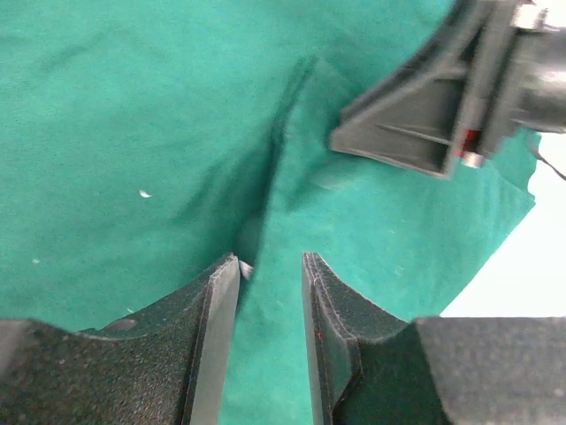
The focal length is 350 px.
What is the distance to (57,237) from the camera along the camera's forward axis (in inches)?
6.88

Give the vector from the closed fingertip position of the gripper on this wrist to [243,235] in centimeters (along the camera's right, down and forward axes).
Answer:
(-2.2, -0.6, 8.7)

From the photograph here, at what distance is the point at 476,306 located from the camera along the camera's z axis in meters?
0.45

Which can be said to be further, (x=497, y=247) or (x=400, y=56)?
(x=497, y=247)

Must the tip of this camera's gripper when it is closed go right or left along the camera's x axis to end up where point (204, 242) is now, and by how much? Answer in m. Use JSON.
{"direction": "left", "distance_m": 0.045}

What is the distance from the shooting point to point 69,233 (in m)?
0.18

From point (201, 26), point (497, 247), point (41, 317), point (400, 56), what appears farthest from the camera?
point (497, 247)

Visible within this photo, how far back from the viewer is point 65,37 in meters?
0.17

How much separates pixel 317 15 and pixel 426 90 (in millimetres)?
113

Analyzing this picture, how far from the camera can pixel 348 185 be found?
23.1cm

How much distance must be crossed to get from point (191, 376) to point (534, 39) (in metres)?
0.21

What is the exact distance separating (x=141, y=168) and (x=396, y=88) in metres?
0.16

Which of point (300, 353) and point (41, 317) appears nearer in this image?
point (41, 317)

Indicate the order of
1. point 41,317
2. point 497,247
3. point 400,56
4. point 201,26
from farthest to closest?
point 497,247
point 400,56
point 201,26
point 41,317

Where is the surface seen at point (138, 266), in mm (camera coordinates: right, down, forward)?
(-85, 29, 199)

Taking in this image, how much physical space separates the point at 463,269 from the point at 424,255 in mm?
65

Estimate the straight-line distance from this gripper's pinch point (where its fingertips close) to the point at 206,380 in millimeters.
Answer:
66

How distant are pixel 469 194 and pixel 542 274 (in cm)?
38.8

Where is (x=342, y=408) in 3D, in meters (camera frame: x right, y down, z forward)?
(0.011, 0.037, 0.066)

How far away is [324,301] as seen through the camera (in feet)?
0.29

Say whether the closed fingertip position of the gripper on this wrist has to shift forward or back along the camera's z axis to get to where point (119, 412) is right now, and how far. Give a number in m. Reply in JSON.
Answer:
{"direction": "back", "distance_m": 0.099}

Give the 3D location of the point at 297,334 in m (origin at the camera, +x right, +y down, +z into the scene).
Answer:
(0.007, 0.072, 0.214)

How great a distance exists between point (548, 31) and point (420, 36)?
0.565ft

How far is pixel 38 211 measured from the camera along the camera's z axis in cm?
16.9

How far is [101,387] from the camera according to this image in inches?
1.77

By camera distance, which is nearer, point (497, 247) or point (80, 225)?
point (80, 225)

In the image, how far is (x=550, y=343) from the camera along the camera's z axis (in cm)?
3.2
